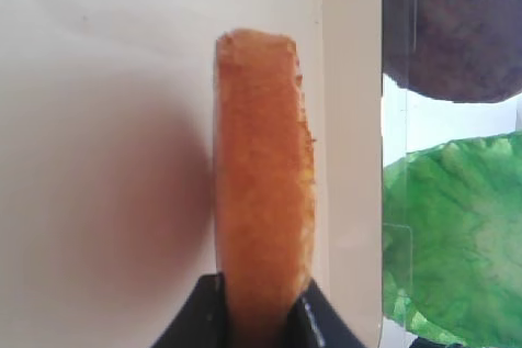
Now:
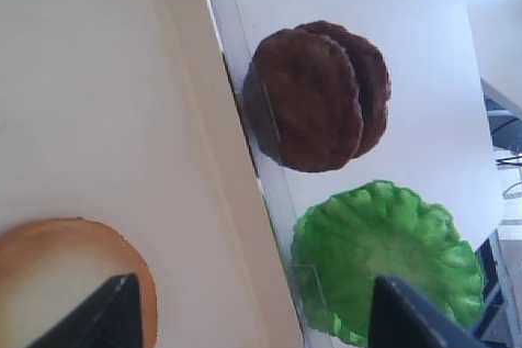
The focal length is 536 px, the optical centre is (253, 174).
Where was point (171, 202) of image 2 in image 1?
hidden
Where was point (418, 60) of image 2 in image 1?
hidden
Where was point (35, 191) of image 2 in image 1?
[120, 17]
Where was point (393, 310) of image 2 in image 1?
on the gripper
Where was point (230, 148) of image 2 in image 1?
[355, 44]
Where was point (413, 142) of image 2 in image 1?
[469, 107]
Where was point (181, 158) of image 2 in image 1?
[294, 40]
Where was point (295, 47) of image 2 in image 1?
out of view
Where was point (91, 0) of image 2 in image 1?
out of view
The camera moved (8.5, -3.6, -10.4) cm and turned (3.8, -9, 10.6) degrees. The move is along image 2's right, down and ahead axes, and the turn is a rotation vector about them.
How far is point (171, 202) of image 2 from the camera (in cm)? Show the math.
In image 1: hidden, so can't triangulate
Depth by eye ≈ 31.3 cm
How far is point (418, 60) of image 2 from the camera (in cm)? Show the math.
In image 1: hidden, so can't triangulate
Depth by eye ≈ 55.7 cm
